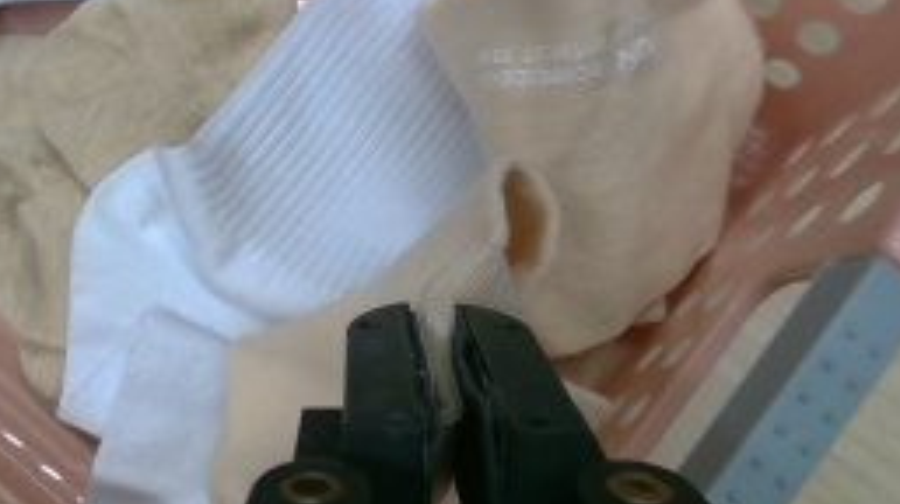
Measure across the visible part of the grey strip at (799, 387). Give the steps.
Actual size ≈ 1.5 cm
Opposite edges: (757, 357), (845, 420)
Size in the image = sqrt((845 - 757)^2 + (420 - 357)^2) = 108 px
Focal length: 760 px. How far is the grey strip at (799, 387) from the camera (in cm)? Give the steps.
Depth = focal length * actual size / size in the image = 760 * 1.5 / 108 = 10.6 cm
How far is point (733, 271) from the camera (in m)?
0.159
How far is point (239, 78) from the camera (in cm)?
19.0
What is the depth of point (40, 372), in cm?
18.6
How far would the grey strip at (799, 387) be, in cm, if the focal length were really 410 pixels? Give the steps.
Depth = focal length * actual size / size in the image = 410 * 1.5 / 108 = 5.7 cm
